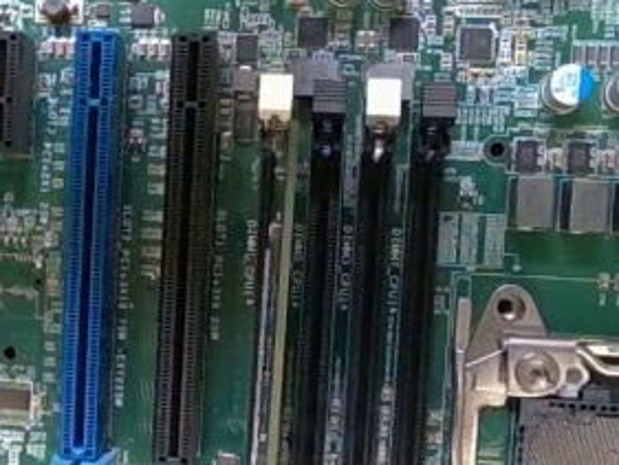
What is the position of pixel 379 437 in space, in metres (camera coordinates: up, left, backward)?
(-0.044, -0.015, -0.186)

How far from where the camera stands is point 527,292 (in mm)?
188

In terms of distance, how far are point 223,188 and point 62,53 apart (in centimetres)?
4.7

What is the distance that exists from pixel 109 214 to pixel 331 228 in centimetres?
4.7

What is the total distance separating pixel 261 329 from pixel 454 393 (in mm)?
43

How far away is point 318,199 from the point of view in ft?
0.607

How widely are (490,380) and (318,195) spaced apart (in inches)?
2.06

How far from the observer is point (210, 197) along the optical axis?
18.5cm

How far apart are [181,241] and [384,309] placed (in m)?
0.045

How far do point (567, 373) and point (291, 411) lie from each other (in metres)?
0.057

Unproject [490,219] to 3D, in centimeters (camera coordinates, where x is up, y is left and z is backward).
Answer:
(0.2, -3.7, -18.8)

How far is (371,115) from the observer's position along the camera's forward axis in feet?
0.556

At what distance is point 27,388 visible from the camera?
188 mm

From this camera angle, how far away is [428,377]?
186mm

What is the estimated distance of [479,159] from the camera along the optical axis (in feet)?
0.618

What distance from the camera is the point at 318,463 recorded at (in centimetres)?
18.5

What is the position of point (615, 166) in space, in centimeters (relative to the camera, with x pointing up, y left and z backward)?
(1.3, -6.2, -18.8)

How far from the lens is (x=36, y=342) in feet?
0.618
